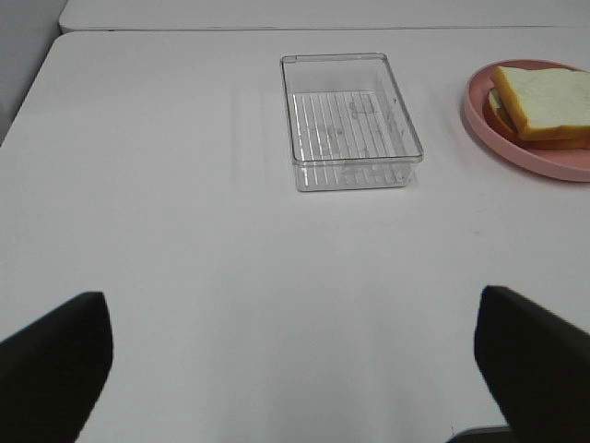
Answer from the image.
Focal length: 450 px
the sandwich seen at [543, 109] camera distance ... 0.511m.
